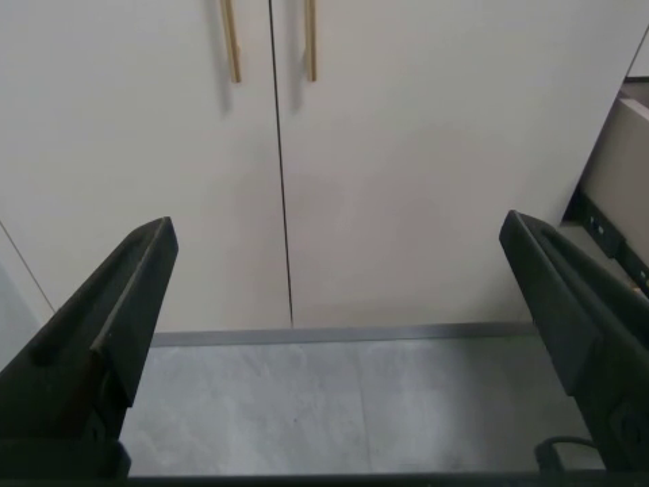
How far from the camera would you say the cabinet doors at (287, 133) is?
52.8 centimetres
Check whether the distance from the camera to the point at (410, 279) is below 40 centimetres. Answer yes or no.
no
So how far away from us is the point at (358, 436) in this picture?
73.6 centimetres
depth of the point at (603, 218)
58.4 centimetres
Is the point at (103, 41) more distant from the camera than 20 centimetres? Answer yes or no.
yes
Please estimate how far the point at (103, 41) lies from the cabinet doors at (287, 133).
21.5 centimetres
